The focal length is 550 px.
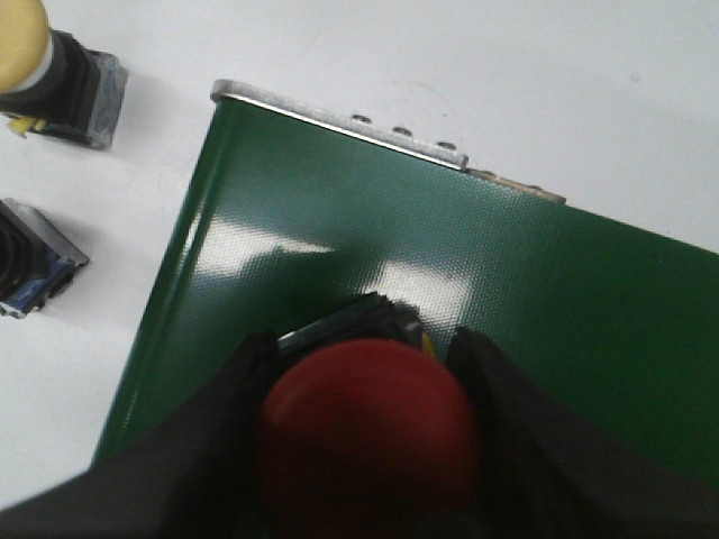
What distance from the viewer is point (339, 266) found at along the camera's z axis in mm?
163

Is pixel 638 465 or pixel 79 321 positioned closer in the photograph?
pixel 638 465

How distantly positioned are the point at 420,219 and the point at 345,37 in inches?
4.45

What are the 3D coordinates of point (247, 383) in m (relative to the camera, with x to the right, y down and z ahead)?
(-0.021, 0.025, 0.101)

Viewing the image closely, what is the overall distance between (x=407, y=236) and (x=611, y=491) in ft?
0.346

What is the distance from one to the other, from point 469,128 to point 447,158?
81 millimetres

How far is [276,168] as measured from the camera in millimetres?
163

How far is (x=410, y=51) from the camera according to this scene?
240 millimetres

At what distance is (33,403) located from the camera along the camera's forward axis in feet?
0.728

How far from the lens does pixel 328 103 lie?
23.7 cm

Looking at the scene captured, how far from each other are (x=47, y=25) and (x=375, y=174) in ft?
0.343

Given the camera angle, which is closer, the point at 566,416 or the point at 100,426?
the point at 566,416

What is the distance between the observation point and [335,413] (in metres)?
0.093

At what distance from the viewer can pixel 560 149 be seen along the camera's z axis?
241 mm

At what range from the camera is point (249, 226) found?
0.163 m

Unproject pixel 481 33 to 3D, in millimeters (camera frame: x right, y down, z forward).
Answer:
(53, -93, 243)

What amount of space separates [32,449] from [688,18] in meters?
0.333

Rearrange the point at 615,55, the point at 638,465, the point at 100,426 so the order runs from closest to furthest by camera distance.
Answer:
the point at 638,465 → the point at 100,426 → the point at 615,55

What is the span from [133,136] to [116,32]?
45mm

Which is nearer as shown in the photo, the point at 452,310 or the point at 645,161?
the point at 452,310

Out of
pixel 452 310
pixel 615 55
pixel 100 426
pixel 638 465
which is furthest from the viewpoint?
pixel 615 55

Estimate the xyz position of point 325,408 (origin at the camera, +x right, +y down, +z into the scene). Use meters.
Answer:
(-0.006, 0.028, 0.094)

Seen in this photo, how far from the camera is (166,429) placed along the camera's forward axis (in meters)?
0.082
